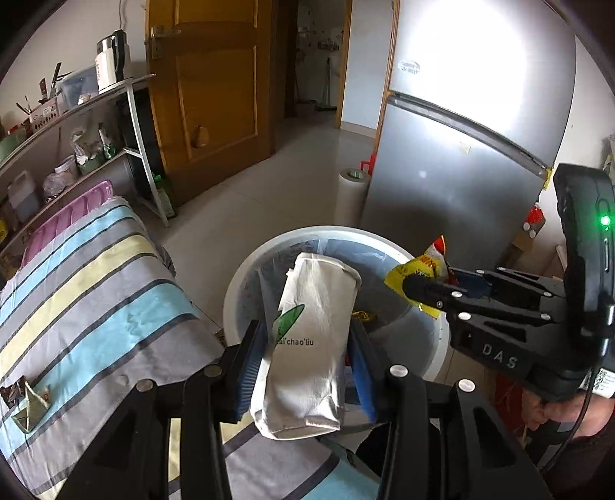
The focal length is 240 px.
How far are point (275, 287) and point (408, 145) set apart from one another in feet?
1.669

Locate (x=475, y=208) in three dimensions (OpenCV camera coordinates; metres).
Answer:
(0.458, -0.149, 0.498)

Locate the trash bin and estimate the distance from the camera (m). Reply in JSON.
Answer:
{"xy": [246, 285], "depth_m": 0.255}

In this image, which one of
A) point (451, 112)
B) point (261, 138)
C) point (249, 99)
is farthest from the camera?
point (261, 138)

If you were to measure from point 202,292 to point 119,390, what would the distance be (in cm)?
69.9

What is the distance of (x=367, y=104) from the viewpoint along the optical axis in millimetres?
1859

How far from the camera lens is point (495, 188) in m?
0.428

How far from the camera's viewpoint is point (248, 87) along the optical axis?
1.046 metres

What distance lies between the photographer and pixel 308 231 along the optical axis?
30.8 centimetres

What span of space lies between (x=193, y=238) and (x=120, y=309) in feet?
2.848

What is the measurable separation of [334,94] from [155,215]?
10.012 ft

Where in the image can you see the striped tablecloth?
(96, 300)

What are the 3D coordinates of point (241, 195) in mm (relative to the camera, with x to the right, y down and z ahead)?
(-332, -366, 1193)

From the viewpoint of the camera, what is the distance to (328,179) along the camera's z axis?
1360mm

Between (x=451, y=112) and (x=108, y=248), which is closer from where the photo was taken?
(x=108, y=248)

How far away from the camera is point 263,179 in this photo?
1311mm

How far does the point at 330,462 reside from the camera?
108mm

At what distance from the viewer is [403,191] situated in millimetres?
616

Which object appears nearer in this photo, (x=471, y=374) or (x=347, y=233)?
(x=347, y=233)
